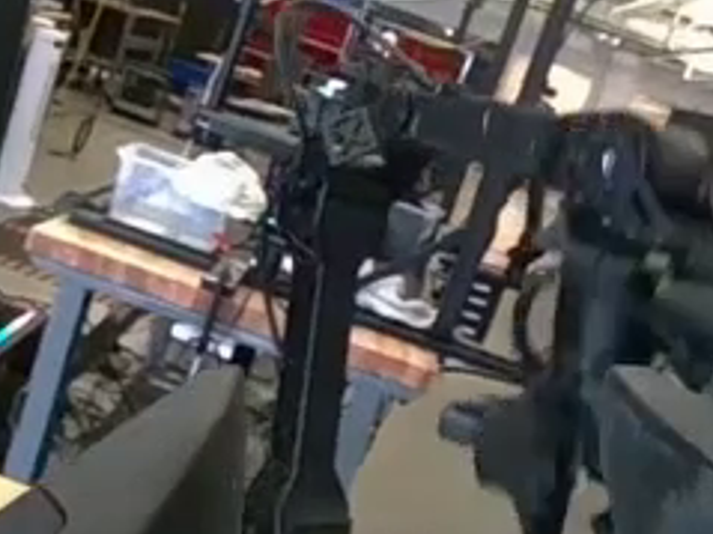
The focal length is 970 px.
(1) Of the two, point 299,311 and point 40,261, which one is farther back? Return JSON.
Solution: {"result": "point 40,261"}
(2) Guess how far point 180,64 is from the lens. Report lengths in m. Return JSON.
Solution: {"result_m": 5.24}
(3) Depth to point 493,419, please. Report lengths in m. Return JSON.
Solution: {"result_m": 0.53}
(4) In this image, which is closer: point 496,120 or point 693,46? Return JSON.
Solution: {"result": "point 496,120"}
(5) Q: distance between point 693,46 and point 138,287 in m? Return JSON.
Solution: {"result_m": 3.96}
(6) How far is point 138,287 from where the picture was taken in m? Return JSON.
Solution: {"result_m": 1.75}
